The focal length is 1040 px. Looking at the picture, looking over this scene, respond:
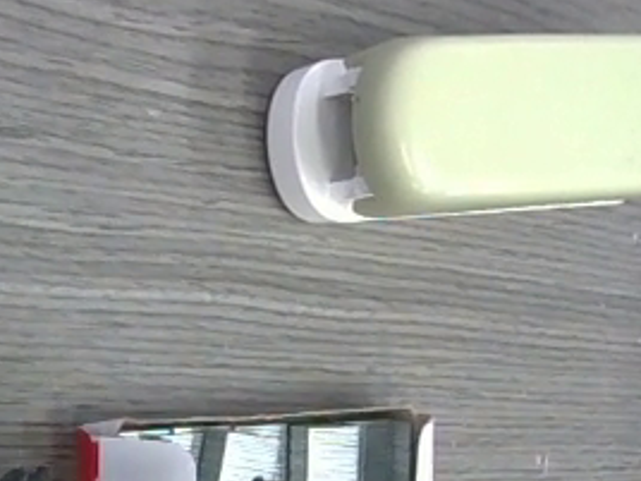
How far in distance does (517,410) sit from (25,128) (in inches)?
5.19

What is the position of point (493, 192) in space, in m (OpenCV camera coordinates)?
(0.027, -0.007, 0.176)

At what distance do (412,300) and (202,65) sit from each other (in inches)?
2.65

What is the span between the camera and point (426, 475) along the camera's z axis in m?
0.21

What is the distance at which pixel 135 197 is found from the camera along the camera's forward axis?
0.582 feet

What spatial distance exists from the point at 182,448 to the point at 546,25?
0.445 feet

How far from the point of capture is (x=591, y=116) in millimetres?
186

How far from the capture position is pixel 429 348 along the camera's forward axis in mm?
223

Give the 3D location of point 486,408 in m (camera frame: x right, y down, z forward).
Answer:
(0.036, 0.037, 0.233)

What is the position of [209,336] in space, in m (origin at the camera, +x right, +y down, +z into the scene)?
(-0.020, 0.017, 0.186)

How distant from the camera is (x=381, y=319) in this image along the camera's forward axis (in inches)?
8.41

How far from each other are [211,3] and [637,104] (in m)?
0.07

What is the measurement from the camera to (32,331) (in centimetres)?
16.3

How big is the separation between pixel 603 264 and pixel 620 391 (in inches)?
1.25

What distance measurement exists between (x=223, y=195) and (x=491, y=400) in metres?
0.08

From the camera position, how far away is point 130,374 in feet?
0.57

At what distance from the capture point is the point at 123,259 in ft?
0.57

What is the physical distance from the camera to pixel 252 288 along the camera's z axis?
19.3cm
